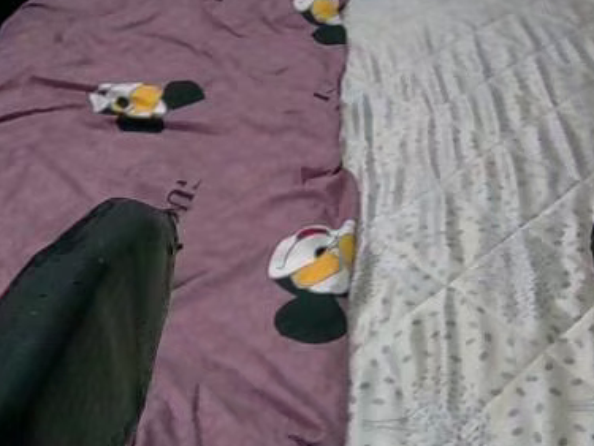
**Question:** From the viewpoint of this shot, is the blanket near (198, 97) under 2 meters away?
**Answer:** Yes

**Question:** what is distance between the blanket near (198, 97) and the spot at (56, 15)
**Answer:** 0.312 meters

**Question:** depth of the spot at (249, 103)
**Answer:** 0.728 meters

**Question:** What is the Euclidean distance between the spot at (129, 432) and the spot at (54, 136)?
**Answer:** 0.687 meters

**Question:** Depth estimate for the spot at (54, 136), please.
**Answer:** 0.718 meters

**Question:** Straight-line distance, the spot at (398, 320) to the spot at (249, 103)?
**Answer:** 0.324 meters

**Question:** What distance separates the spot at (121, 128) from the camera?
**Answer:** 0.713 meters

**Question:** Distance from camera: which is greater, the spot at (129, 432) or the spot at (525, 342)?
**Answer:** The spot at (525, 342)

